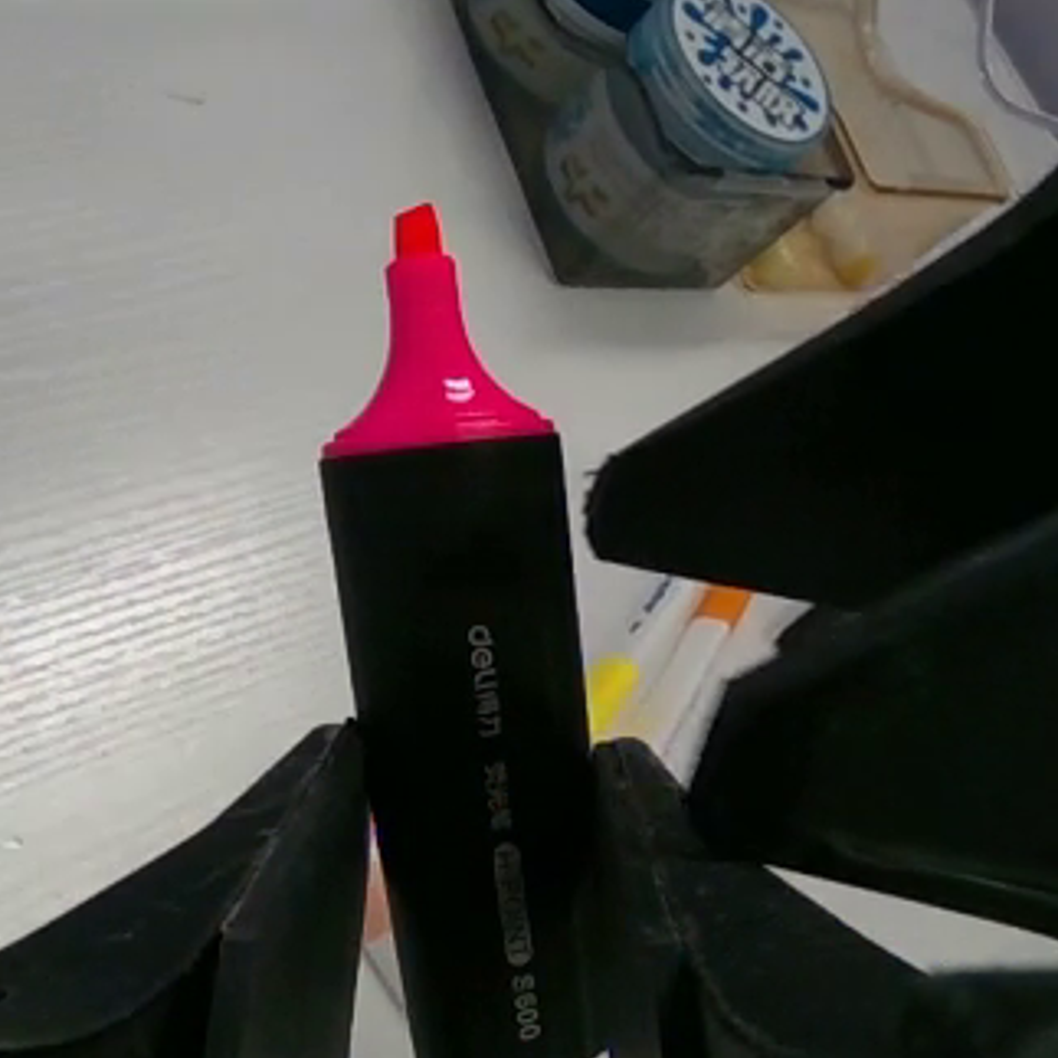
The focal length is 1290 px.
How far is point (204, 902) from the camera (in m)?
0.090
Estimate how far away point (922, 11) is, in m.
0.609
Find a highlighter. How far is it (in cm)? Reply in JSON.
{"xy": [443, 483], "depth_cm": 13.6}
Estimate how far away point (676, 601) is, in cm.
36.7
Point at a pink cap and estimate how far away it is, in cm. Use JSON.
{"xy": [437, 394], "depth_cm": 13.8}
